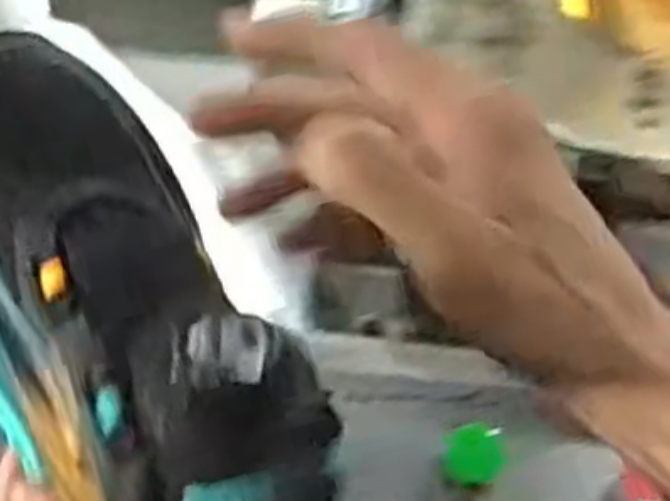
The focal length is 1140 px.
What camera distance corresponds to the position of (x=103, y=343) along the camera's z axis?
0.924 ft

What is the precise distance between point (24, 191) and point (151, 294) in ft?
0.181

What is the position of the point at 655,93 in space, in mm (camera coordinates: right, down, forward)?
(195, -95, 690)

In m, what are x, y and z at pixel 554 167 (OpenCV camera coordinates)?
(0.064, -0.024, 0.332)

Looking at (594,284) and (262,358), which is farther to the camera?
(594,284)

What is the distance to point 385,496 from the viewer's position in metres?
0.767

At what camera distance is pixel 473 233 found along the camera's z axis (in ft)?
1.022

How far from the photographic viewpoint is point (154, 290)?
28.8 centimetres

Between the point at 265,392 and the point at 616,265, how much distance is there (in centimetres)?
11.4

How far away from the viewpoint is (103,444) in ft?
0.898

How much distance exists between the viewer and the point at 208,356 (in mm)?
258

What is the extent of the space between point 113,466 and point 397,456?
0.516 meters

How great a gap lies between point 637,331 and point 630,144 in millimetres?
391

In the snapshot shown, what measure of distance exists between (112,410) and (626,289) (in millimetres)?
146

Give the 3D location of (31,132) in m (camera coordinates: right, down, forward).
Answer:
(-0.085, -0.033, 0.327)

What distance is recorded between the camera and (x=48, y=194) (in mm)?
316

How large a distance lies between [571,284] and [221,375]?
108mm

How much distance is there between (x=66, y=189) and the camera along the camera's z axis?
1.044 ft

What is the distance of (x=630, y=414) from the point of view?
330 mm
